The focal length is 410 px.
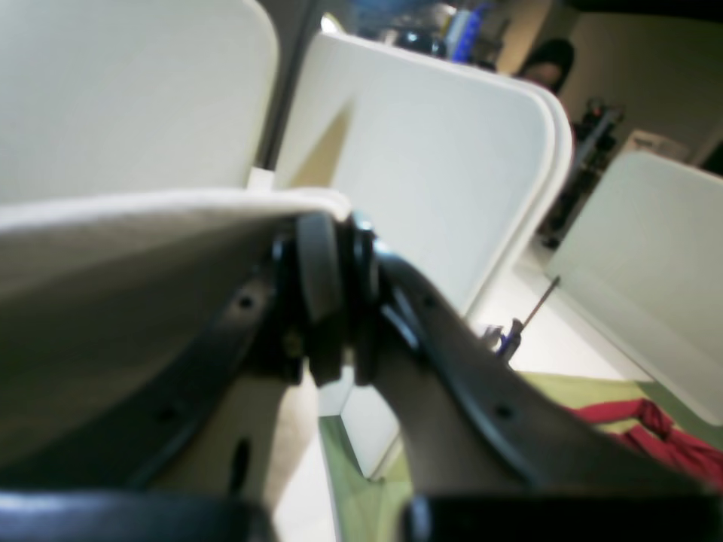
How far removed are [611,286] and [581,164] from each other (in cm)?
109.5

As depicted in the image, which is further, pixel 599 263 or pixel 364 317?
pixel 599 263

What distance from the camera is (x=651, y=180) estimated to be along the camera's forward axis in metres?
1.332

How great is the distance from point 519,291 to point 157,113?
47.41 inches

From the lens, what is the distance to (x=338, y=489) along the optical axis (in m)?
0.493

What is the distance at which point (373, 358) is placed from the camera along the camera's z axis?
0.325 feet

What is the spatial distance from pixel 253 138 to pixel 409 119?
8.82 inches

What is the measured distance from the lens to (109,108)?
1.638 ft

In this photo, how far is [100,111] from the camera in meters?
0.498

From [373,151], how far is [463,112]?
7.37 inches

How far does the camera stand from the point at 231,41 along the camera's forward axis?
0.511 metres

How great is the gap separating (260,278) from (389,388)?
0.038 m

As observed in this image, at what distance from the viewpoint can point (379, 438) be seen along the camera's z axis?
48.7 centimetres

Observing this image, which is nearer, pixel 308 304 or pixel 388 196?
pixel 308 304

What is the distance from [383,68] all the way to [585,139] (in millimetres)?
1971

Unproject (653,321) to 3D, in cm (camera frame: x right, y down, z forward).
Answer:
(86.8, 15.2, 127.3)

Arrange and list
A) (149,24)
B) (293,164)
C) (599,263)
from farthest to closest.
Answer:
(599,263) → (293,164) → (149,24)

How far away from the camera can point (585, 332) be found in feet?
4.286

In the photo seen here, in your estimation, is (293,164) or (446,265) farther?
(293,164)

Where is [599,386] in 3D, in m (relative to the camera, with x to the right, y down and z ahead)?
(0.557, 0.272, 0.995)

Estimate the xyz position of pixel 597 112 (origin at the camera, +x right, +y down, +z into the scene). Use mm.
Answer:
(1201, -809, 2166)

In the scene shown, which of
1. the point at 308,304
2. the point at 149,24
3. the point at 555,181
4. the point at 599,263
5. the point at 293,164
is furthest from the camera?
the point at 599,263

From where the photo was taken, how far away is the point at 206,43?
1.646 feet
